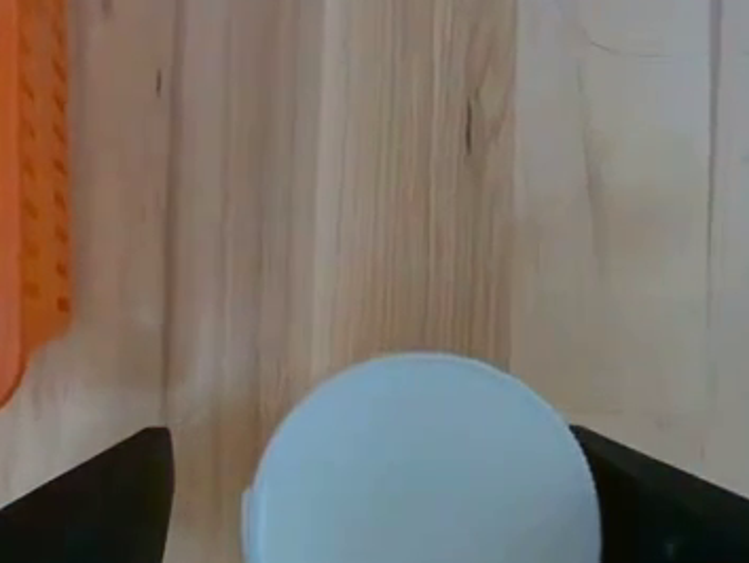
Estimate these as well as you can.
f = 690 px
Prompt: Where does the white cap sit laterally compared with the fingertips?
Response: right 0.5 centimeters

